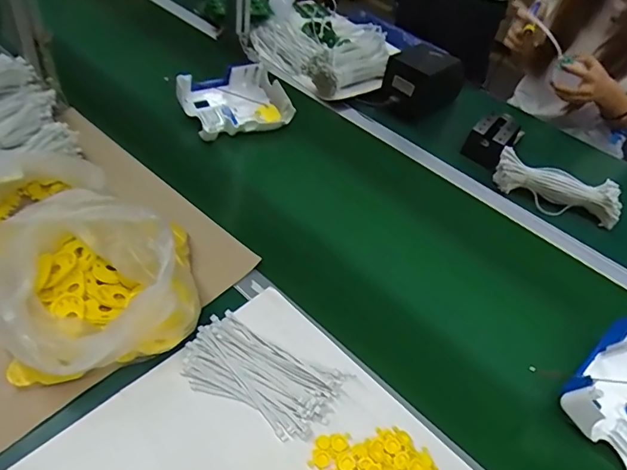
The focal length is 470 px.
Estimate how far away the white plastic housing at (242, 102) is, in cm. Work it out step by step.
Opposite edges: (183, 110), (284, 90)
Actual size ≈ 20.6 cm
Size in the image = √((284 - 183)² + (110 - 90)²) = 103 px
Distance = focal length · actual size / size in the image = 470 · 20.6 / 103 = 94.0 cm
